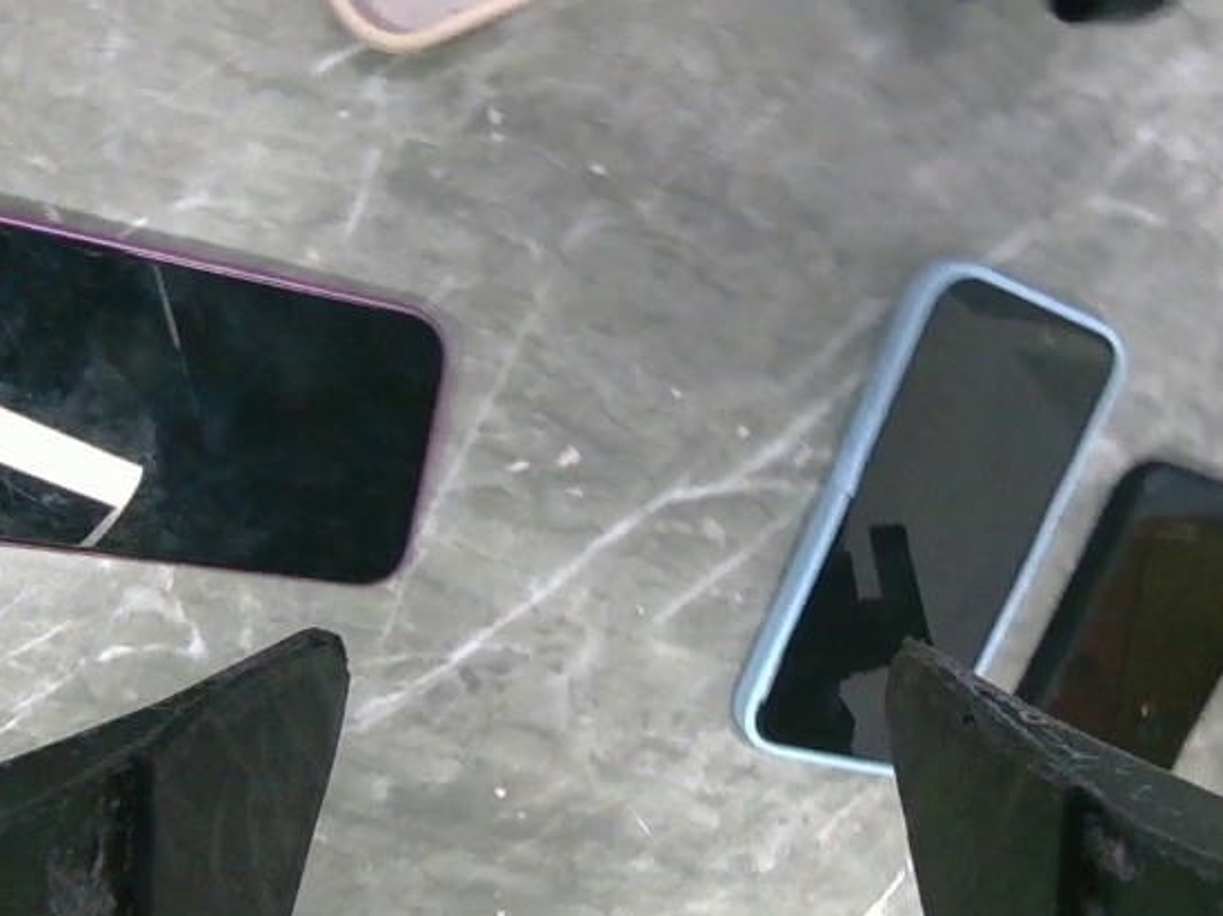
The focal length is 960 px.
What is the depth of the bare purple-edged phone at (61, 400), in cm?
21.2
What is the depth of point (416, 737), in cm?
26.8
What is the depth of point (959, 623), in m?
0.295
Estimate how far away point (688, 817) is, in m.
0.305
